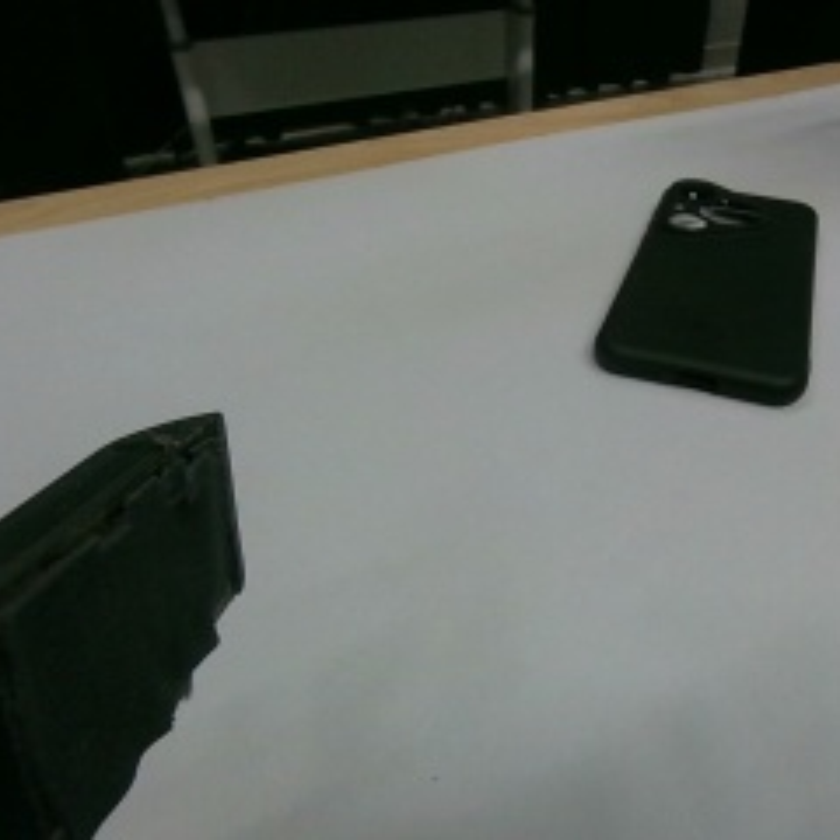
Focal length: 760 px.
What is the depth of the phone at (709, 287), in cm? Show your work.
True size: about 7.3 cm
Edges: (628, 270), (810, 308)
Apparent size = sqrt((810 - 628)^2 + (308 - 270)^2) = 186 px
Distance from the camera = focal length * true size / apparent size = 760 * 7.3 / 186 = 29.8 cm
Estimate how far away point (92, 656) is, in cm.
6.3
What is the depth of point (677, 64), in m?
2.426
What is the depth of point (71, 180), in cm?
151.7
